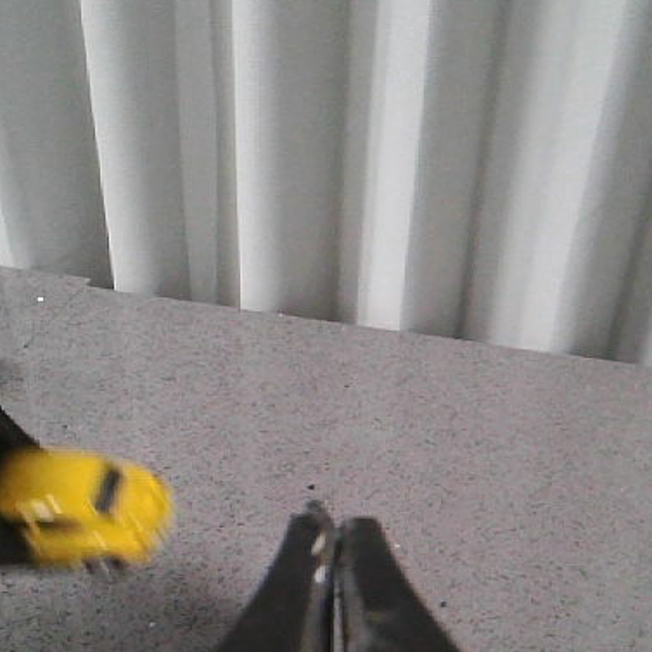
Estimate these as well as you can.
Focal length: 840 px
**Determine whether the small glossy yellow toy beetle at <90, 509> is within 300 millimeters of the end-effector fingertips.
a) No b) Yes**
b)

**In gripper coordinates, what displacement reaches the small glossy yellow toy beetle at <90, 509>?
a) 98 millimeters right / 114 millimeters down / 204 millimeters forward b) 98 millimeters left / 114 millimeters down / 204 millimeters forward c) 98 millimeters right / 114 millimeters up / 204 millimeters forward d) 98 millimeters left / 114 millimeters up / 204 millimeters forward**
b)

